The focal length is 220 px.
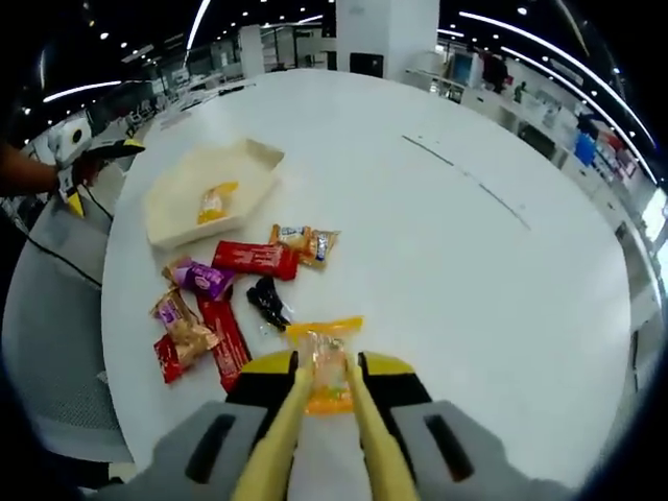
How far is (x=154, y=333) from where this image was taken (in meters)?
0.155

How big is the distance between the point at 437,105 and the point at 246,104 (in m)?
0.659

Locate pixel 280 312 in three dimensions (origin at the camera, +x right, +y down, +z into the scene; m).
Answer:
(-0.039, 0.045, 0.167)

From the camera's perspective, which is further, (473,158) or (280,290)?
(473,158)

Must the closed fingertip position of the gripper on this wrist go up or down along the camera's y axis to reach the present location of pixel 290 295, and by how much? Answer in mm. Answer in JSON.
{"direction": "up", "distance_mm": 21}

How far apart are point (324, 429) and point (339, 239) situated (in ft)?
0.557

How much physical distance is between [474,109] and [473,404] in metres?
2.356

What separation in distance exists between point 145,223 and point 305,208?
0.255 metres

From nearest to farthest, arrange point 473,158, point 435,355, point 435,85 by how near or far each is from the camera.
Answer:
1. point 435,355
2. point 473,158
3. point 435,85

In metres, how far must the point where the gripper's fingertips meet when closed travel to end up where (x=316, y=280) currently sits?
0.075

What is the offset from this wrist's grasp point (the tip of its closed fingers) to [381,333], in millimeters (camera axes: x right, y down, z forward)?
(29, 6, 33)

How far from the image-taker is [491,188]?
27.7 centimetres

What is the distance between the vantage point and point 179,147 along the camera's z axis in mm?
410

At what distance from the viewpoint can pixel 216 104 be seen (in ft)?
2.171

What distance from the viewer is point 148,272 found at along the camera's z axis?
196mm

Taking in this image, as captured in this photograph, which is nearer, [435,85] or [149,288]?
[149,288]

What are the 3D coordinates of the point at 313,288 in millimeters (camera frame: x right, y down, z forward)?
(-14, 28, 186)

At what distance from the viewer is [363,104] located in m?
0.501

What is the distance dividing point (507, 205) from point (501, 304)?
0.189 meters

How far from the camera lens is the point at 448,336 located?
6.09 inches

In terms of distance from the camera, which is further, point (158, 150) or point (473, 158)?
point (158, 150)

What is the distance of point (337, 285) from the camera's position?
0.187 m

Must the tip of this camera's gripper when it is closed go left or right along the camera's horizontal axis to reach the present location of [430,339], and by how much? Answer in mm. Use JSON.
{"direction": "right", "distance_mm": 70}

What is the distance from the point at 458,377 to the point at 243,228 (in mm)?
254

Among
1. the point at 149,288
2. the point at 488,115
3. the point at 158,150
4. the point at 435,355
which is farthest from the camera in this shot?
the point at 488,115

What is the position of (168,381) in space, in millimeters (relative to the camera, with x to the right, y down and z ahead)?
(-135, 106, 124)

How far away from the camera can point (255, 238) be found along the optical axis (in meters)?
0.220
